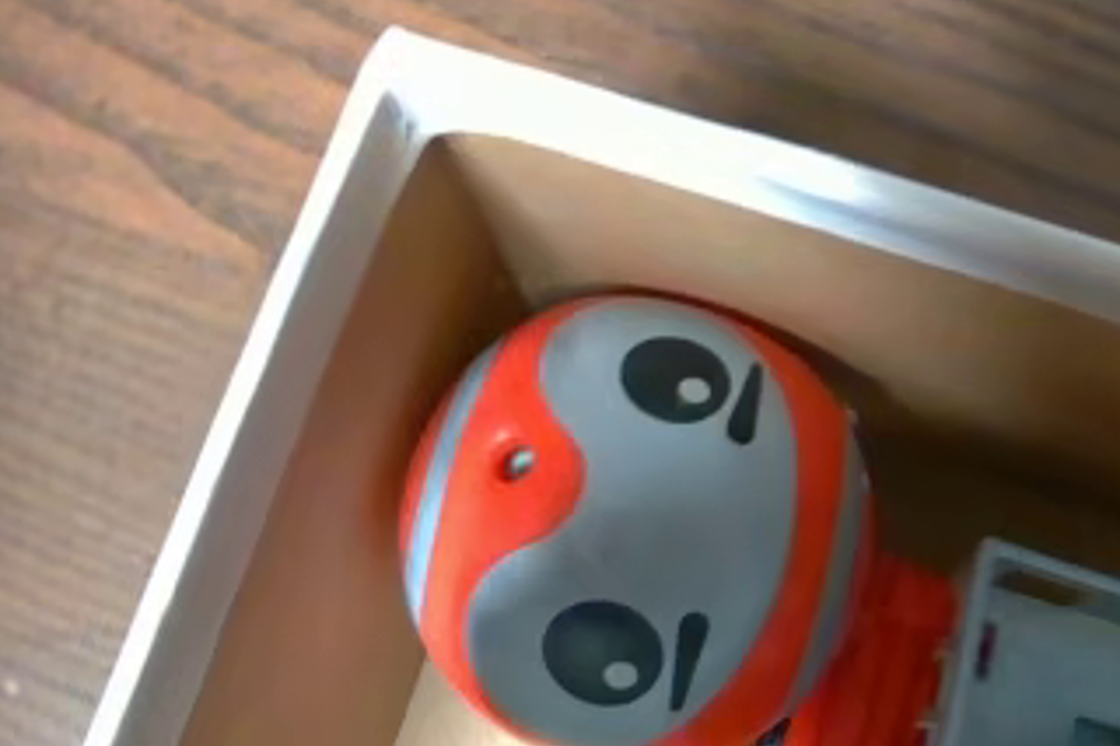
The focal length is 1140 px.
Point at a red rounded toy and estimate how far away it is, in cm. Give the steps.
Location: (635, 523)
Edge pixels: (417, 449), (850, 612)
Span in pixels = √((850 − 417)² + (612 − 449)²) = 463 px
Physical span ≈ 5.1 cm
Depth = focal length × physical span ÷ span in pixels = 1140 × 5.1 ÷ 463 = 12.6 cm
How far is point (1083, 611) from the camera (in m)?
0.12
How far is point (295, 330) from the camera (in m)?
0.10
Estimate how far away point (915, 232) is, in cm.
10.0
